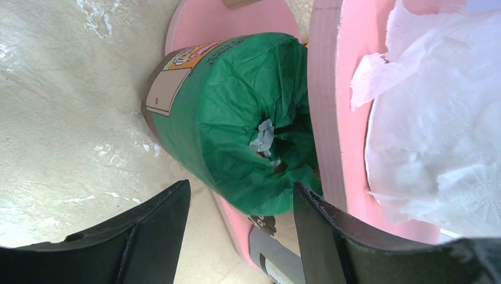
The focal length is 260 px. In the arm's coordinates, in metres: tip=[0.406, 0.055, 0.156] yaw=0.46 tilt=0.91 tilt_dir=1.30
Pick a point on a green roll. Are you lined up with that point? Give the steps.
Green roll: at (236, 119)
Going straight down, the gripper lands at: (241, 185)
Error right in the picture ≈ -0.005 m
Error up in the picture ≈ 0.039 m
Picture right, in the arm's axes = (cos(yaw), sin(yaw)) = (cos(0.46), sin(0.46)) = (0.896, 0.444)
Picture up, in the arm's axes = (-sin(yaw), cos(yaw)) = (-0.444, 0.896)
Move = error right × picture right + error up × picture up = -0.005 × (0.896, 0.444) + 0.039 × (-0.444, 0.896) = (-0.022, 0.033) m
Goal = tip + move = (0.406, 0.055) + (-0.022, 0.033) = (0.384, 0.088) m
Distance to move = √((-0.022)² + 0.033²) = 0.040 m
Lined up (within 0.02 m)? 0.040 ≥ 0.02, so no
